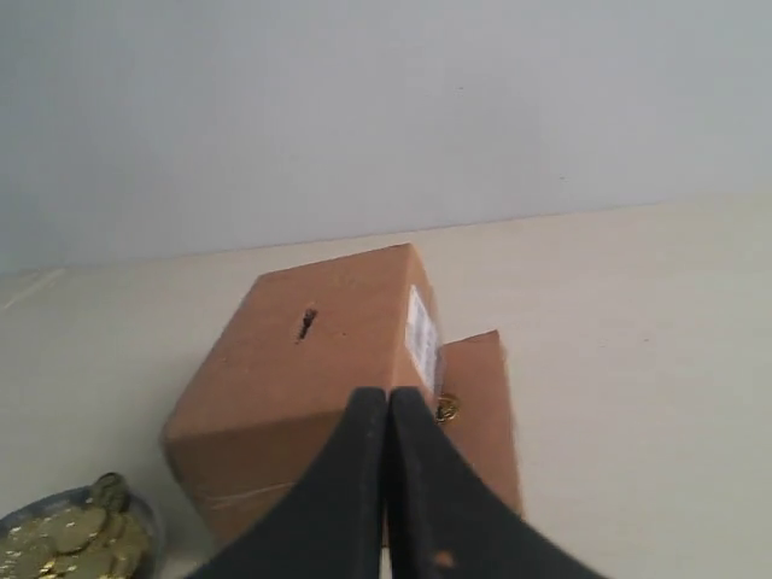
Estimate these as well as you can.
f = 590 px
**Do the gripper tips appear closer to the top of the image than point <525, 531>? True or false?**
True.

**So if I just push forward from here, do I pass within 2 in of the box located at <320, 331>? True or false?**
false

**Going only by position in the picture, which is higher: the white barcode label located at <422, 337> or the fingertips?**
In the picture, the white barcode label located at <422, 337> appears higher than the fingertips.

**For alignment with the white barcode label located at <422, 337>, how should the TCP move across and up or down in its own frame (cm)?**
Shift 2.9 cm right and 10.9 cm down.

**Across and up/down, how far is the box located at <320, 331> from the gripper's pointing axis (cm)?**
Shift 3.7 cm left and 9.7 cm down.

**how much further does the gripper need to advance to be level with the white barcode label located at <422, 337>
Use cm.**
Approx. 25.1 cm.

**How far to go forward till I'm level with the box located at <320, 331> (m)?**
I'd say 0.236 m.

